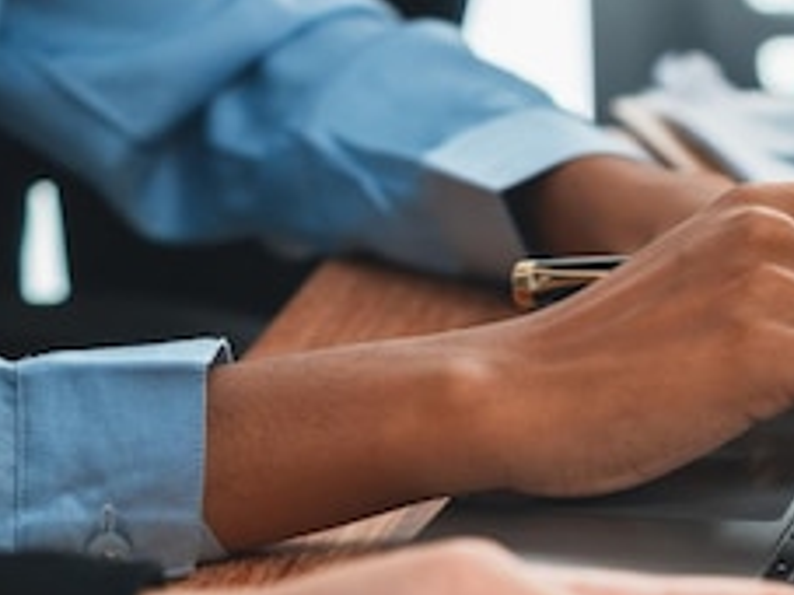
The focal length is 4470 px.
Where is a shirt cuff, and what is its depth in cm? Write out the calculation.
Location: (117, 453)
Edges: (106, 558), (127, 348)
Size in the image = sqrt((127 - 106)**2 + (558 - 348)**2) = 211 px
Physical size ~ 5.2 cm
Depth = focal length * physical size / size in the image = 4470 * 5.2 / 211 = 110.2 cm
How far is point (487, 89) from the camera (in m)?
1.408
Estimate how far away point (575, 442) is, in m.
1.107
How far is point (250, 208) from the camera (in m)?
1.431
